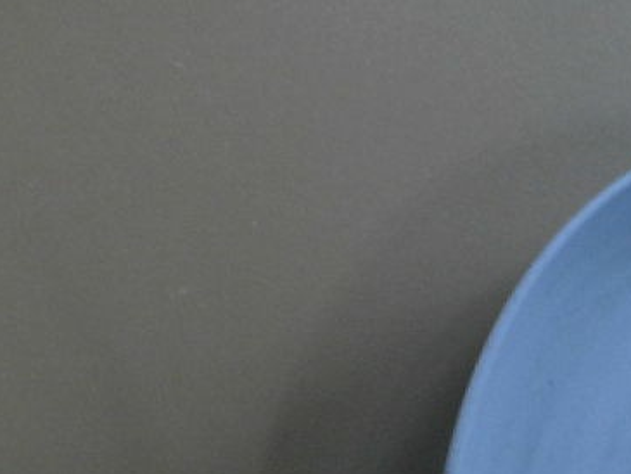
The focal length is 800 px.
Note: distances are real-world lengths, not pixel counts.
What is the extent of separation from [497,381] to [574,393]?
21 mm

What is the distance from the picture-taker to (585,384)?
18.3 centimetres

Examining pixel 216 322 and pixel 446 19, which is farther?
pixel 446 19

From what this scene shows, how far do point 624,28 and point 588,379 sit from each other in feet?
0.332

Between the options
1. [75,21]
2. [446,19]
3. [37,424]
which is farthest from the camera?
[446,19]

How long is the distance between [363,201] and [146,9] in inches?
2.70

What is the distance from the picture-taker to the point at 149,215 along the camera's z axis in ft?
0.591

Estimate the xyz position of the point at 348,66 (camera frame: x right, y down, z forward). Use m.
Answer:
(0.008, -0.042, 0.198)

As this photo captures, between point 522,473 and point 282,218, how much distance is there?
7.7 cm

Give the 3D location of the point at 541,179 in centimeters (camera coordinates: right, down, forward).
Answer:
(5.8, -1.5, 20.2)

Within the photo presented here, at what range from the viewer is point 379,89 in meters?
0.198

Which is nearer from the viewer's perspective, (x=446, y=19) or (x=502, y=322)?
(x=502, y=322)

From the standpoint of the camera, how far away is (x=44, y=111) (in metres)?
0.180

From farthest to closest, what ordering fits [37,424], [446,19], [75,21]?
1. [446,19]
2. [75,21]
3. [37,424]

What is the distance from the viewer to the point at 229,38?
0.634ft

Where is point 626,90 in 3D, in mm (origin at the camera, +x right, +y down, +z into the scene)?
(86, -40, 214)

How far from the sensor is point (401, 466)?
7.03 inches

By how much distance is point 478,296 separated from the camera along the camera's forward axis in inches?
7.52

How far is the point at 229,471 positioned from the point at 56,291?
0.052m

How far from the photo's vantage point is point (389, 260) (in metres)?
0.189

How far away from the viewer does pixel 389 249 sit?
0.189 m

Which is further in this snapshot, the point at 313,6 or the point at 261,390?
the point at 313,6

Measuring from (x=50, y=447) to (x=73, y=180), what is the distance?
5.5cm
